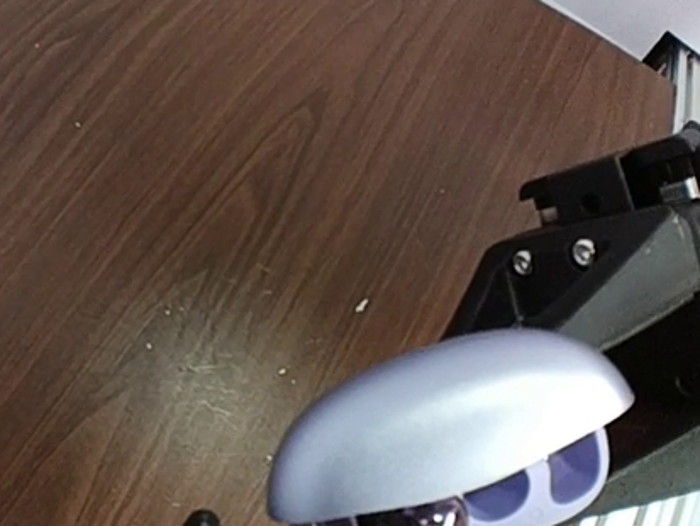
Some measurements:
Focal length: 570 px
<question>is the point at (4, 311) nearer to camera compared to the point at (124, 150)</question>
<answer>yes</answer>
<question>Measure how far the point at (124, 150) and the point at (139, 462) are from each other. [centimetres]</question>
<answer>19.6</answer>
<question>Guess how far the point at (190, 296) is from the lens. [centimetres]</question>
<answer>31.8</answer>
